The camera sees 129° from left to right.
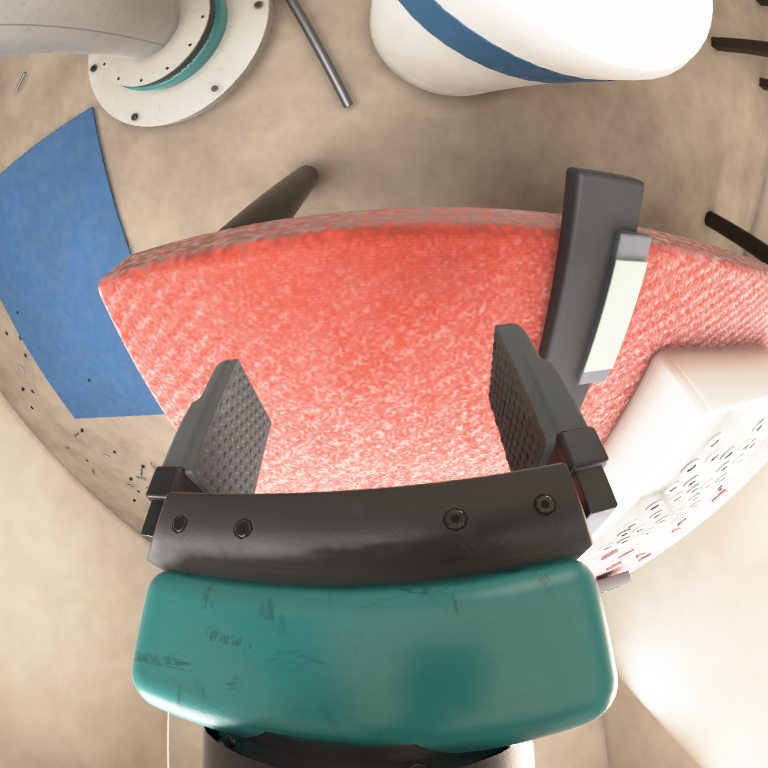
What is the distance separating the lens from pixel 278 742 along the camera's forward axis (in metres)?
0.031

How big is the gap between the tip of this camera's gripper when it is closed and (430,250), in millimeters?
108

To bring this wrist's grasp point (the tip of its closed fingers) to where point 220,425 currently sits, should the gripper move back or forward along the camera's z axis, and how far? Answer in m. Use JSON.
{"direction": "back", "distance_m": 0.027}

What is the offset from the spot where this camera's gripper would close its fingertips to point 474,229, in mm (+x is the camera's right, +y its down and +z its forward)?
(61, -93, 59)

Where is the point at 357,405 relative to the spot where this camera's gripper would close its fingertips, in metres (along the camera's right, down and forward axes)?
(-0.016, 0.020, 0.153)

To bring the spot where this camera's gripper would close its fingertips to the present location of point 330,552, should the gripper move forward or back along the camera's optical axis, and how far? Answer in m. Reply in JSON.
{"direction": "back", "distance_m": 0.073}

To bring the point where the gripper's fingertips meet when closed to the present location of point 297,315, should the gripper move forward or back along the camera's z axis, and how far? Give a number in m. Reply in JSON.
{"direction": "forward", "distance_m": 0.091}

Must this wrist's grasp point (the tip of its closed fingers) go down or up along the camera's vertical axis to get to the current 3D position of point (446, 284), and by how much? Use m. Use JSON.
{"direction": "up", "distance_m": 0.063}

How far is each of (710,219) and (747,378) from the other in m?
1.207

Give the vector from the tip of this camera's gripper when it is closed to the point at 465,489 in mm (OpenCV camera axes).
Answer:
(22, 23, -68)

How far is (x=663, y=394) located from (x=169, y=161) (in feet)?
3.753

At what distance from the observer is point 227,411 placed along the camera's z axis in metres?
0.110

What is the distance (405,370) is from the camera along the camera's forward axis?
0.261m

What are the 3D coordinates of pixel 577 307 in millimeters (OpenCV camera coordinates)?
(134, -53, 207)

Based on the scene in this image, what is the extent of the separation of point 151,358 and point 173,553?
0.234 m

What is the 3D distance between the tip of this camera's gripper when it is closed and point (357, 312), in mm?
104

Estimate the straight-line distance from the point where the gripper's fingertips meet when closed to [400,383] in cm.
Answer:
14.0

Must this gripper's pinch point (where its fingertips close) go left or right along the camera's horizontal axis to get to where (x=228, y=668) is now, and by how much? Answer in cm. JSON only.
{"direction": "left", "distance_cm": 2.1}

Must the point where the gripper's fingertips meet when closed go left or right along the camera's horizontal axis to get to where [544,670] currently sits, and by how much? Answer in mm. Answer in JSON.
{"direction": "right", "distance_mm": 31}

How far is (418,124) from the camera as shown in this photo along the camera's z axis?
69.1 cm
